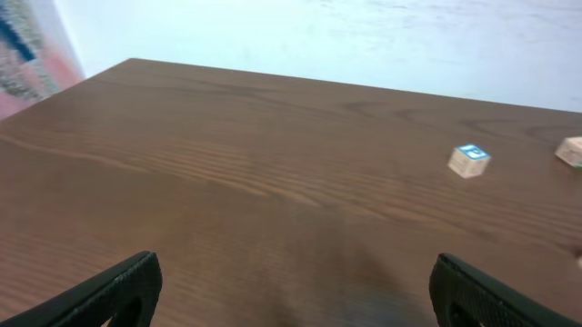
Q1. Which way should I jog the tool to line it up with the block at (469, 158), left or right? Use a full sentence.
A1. The lateral correction needed for the block at (469, 158) is to the right.

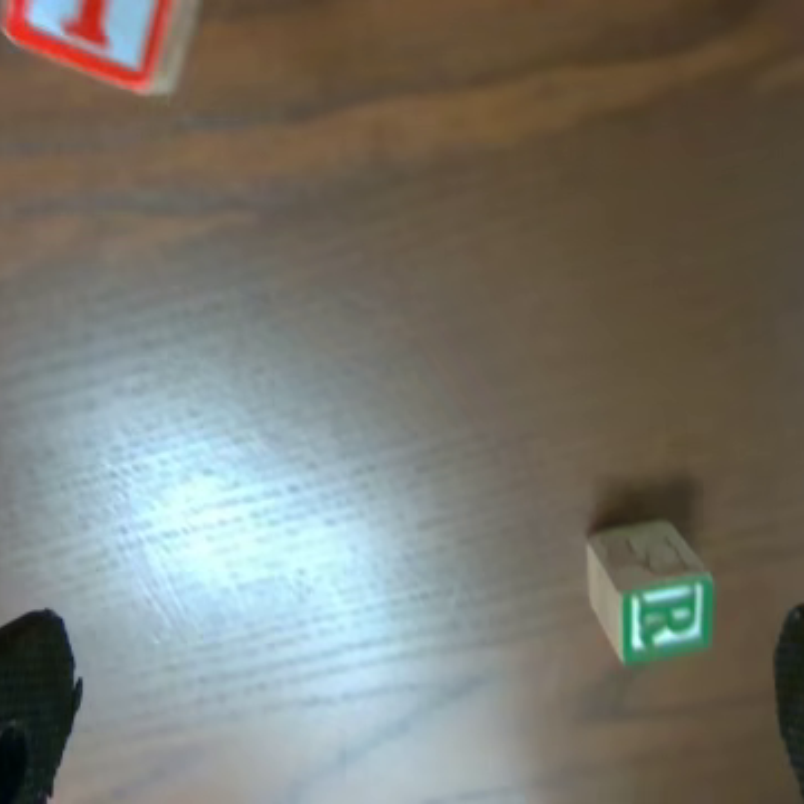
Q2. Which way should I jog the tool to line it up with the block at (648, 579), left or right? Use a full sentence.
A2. The lateral correction needed for the block at (648, 579) is to the right.

